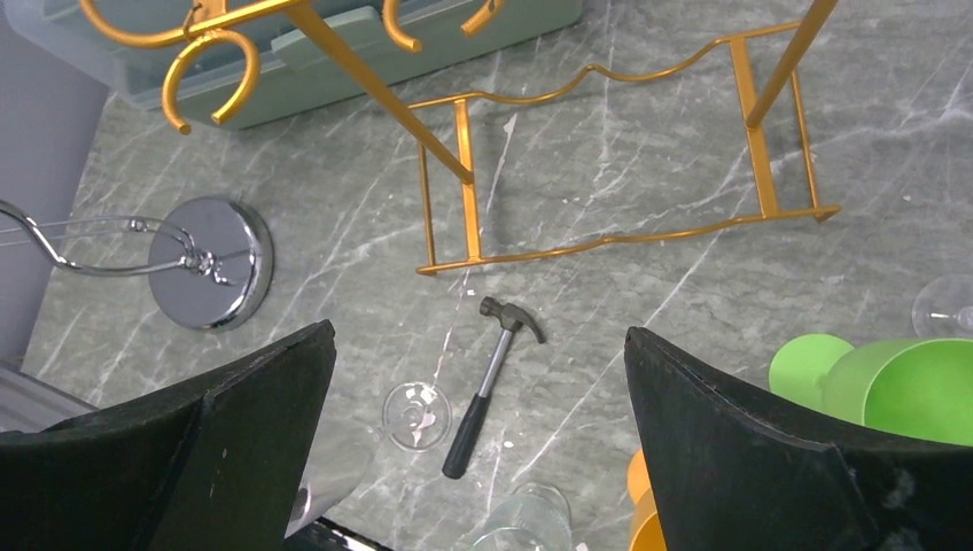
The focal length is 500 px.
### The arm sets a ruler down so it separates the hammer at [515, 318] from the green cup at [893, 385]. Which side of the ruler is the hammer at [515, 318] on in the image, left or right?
Left.

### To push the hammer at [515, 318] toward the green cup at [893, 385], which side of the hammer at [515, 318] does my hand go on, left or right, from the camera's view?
Left.

